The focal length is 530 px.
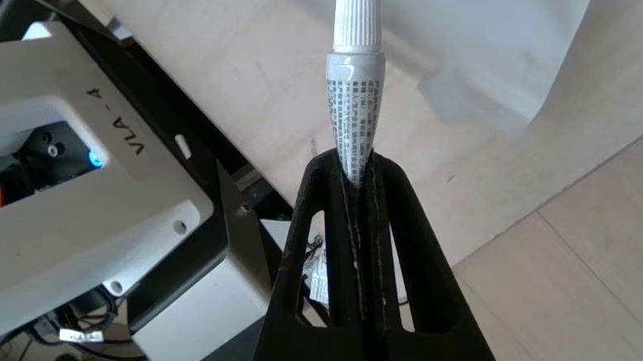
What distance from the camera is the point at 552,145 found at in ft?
0.585

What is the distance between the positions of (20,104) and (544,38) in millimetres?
317

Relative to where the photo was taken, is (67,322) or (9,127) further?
(67,322)

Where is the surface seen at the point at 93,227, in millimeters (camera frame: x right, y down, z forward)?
(-140, 29, 318)

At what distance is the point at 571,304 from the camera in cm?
100.1

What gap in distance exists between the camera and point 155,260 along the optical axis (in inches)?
16.80

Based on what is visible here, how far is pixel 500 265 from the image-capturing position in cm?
103.7

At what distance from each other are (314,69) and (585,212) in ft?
2.861

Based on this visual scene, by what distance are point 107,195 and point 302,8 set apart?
0.211 metres

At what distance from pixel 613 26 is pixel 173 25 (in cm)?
16.3

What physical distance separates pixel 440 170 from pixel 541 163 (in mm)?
34

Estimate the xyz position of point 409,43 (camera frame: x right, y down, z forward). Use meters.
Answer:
(0.030, -0.048, 0.186)

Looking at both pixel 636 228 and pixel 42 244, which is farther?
pixel 636 228

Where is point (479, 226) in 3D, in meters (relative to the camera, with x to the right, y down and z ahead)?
(0.058, 0.017, 0.197)

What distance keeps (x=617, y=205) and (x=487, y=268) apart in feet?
0.860

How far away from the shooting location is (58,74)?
0.376 metres

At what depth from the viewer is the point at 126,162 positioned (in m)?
0.372

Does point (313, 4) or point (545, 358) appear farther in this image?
point (545, 358)

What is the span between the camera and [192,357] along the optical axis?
435 millimetres

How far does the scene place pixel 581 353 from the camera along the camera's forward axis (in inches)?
40.30

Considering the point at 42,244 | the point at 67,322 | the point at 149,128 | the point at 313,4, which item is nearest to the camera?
the point at 313,4

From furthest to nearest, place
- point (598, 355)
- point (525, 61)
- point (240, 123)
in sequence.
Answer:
point (598, 355) > point (240, 123) > point (525, 61)

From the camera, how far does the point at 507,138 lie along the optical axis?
0.184m
